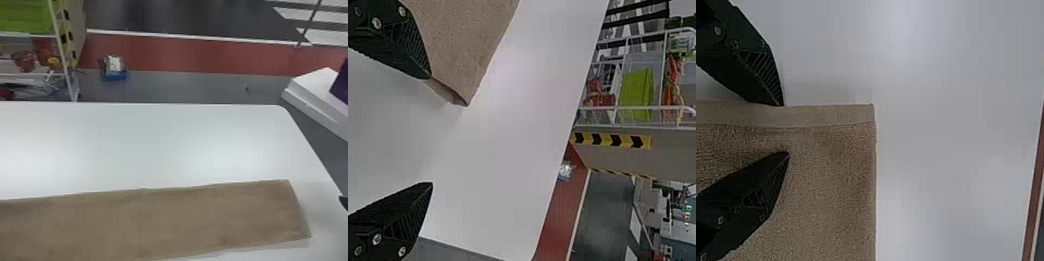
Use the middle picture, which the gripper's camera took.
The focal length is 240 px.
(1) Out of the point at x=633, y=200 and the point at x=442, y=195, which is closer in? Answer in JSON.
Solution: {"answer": "point at x=442, y=195"}
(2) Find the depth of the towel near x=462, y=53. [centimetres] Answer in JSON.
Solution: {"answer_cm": 29.6}
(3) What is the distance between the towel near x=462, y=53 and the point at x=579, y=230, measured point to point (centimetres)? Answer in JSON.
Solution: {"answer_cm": 319.7}
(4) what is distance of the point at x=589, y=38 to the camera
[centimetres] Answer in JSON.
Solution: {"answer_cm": 75.5}
